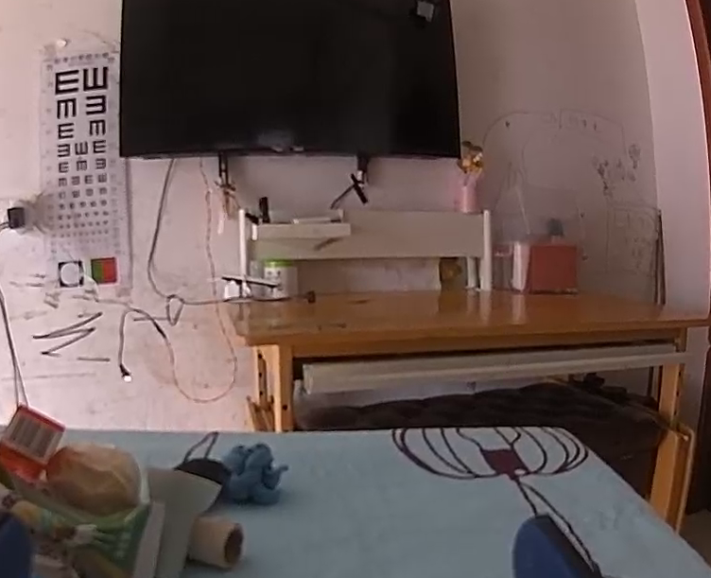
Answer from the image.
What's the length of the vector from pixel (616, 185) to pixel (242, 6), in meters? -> 1.38 metres.
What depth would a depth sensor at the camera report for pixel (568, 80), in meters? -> 1.87 metres.
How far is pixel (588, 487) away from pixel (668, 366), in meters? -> 1.17 metres.
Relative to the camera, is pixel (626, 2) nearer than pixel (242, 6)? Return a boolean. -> False
